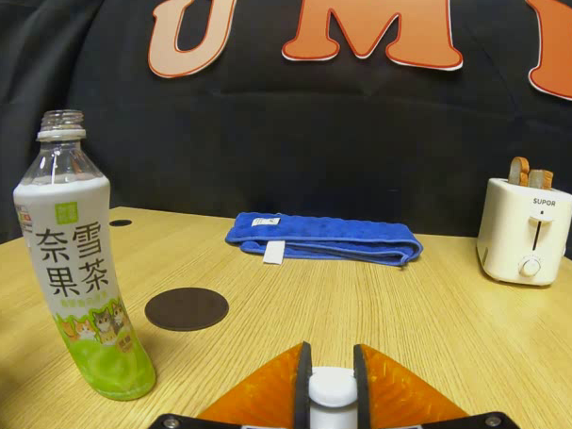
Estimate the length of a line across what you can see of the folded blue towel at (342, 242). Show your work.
Real size ≈ 35.4 cm
Endpoints: (227, 235), (422, 248)
Size in the image = sqrt((422 - 227)^2 + (248 - 235)^2) = 195 px
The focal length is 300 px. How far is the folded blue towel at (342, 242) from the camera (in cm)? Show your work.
Depth = focal length * real size / size in the image = 300 * 35.4 / 195 = 54.5 cm
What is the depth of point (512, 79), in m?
0.491
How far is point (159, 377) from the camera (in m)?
0.180
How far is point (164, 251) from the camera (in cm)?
46.1
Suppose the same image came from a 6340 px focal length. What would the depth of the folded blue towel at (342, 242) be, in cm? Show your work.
Depth = focal length * real size / size in the image = 6340 * 35.4 / 195 = 1151.0 cm
